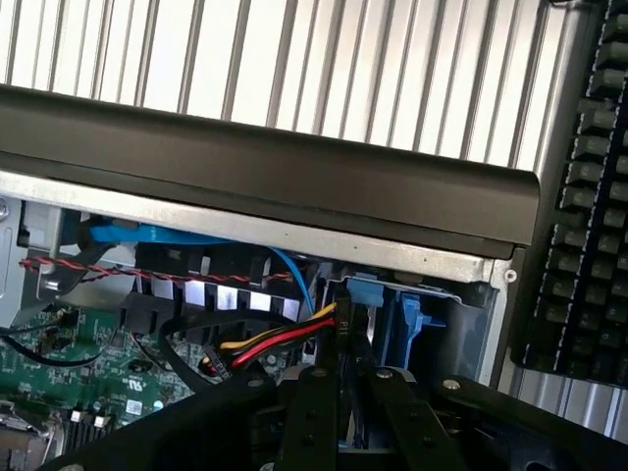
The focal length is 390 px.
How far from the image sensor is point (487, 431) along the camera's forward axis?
9.3 centimetres

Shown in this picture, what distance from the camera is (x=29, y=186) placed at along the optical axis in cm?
16.6

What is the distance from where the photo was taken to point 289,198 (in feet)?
0.508

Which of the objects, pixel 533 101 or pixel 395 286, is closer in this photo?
pixel 395 286

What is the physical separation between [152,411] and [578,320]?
0.349 meters

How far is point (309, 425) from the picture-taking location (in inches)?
3.12

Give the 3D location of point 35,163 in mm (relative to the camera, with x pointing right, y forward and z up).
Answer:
(-120, 165, 33)

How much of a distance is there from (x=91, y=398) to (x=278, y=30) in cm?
35.7

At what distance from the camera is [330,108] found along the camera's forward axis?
328 millimetres

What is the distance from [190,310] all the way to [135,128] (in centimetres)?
12.2

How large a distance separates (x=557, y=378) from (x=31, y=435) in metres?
0.455

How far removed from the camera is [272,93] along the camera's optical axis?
13.07 inches

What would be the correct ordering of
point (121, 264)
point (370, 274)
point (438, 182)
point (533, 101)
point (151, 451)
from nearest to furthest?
1. point (151, 451)
2. point (438, 182)
3. point (370, 274)
4. point (121, 264)
5. point (533, 101)

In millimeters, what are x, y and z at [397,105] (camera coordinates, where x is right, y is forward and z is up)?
(71, 325, 113)

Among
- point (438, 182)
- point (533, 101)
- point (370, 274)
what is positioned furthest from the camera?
point (533, 101)

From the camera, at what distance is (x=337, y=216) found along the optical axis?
15.5 centimetres

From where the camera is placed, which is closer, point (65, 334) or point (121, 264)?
point (121, 264)

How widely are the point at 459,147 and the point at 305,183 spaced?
215 mm

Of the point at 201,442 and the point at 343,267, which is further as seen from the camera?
the point at 343,267

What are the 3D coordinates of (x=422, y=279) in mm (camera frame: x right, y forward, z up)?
(45, 161, -16)

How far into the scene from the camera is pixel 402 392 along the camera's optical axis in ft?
0.315

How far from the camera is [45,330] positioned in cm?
32.9

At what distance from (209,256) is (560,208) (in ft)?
0.858
